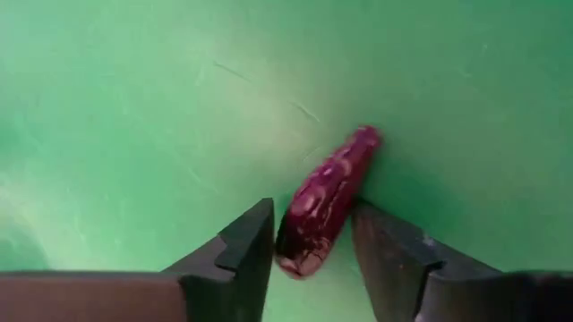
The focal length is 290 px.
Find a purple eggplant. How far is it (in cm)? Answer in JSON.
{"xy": [317, 211], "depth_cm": 8.9}
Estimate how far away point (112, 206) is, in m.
0.14
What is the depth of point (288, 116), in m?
0.12
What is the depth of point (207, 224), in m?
0.13
